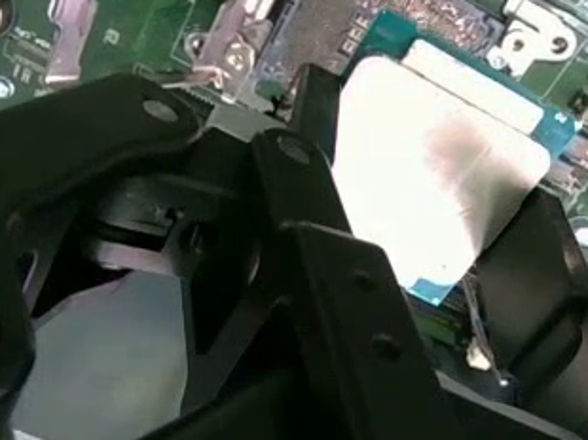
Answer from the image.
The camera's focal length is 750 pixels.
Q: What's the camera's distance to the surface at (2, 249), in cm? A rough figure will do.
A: 8 centimetres
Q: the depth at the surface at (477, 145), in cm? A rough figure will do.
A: 15 centimetres
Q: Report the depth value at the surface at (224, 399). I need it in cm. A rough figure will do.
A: 8 centimetres
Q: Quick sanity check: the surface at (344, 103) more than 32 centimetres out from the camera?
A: no
